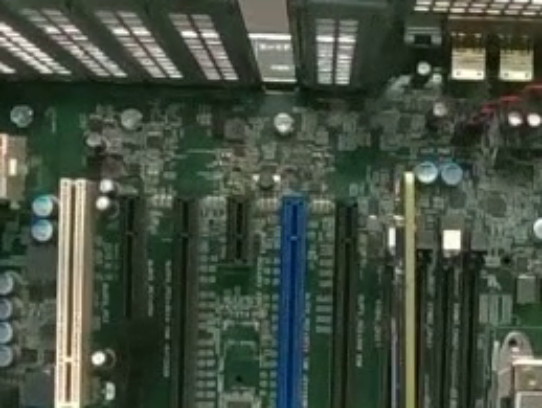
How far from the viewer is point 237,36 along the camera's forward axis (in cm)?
25.7

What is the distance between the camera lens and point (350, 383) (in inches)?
12.41

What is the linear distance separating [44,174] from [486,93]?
0.175 m

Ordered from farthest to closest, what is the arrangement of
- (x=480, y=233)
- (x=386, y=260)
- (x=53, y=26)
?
(x=386, y=260)
(x=480, y=233)
(x=53, y=26)

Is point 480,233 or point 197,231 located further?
point 197,231

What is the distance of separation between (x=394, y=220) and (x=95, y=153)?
0.119 meters

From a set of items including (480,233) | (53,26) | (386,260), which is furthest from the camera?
(386,260)

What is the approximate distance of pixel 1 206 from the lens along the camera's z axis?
0.331 meters

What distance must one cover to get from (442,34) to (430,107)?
0.106 ft

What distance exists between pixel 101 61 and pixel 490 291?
0.167 meters

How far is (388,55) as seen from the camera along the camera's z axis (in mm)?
314

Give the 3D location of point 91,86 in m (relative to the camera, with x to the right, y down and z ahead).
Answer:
(-0.069, -0.045, 0.332)

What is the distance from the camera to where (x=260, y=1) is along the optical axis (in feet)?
0.734

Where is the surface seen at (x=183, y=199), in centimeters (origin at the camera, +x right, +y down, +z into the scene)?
(-3.2, -0.1, 31.8)

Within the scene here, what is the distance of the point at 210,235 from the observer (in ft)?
1.067

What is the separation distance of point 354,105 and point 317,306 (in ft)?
0.262

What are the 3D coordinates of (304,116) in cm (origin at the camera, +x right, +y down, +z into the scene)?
(1.4, -3.4, 32.7)

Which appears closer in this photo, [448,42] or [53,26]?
[53,26]

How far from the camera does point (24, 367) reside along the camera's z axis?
326mm

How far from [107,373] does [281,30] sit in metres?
0.154

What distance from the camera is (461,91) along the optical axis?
1.056ft

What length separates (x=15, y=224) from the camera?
33.0cm
